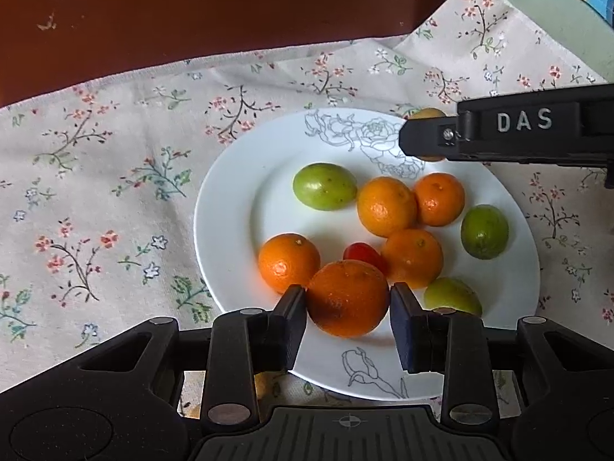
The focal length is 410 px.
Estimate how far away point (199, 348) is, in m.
0.094
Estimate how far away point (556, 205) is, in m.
0.296
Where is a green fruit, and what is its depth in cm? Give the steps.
Location: (327, 187)
Edge pixels: (292, 186), (356, 186)
Apparent span = 356 - 292 = 64 px
Real span ~ 3.6 cm
Depth = focal length * real span / apparent span = 410 * 3.6 / 64 = 23.1 cm
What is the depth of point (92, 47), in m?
0.246
